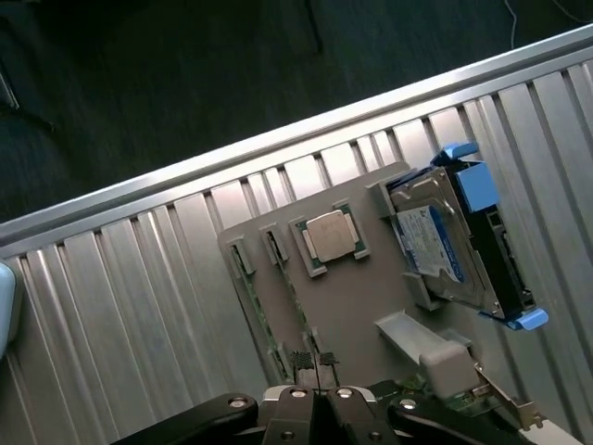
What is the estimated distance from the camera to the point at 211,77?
1.270 meters

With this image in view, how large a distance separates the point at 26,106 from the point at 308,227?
1362 millimetres

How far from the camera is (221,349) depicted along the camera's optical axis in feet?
1.207

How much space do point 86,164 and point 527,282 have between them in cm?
130.9

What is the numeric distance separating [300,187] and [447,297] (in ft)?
0.571

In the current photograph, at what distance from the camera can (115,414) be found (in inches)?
14.32

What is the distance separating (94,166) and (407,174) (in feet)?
3.966

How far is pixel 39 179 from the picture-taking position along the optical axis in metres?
1.225

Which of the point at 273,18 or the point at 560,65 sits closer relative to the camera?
the point at 560,65

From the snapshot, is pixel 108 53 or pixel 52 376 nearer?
pixel 52 376

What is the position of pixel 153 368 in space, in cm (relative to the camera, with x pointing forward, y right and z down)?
(36.6, -14.4, 14.3)

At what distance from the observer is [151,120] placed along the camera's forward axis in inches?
49.28

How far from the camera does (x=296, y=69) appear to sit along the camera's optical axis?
4.199 ft

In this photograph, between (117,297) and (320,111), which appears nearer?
(117,297)

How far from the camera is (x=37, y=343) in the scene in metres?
0.366

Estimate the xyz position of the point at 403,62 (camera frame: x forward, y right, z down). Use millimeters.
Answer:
(1293, 384, -586)

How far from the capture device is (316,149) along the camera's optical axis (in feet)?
1.242

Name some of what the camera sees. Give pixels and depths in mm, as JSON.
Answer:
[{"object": "square CPU chip", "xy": [333, 237], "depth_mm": 353}, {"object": "silver hard drive", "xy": [435, 241], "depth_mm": 273}, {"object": "metal bracket", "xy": [506, 400], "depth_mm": 259}, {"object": "tray", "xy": [360, 307], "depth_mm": 366}]
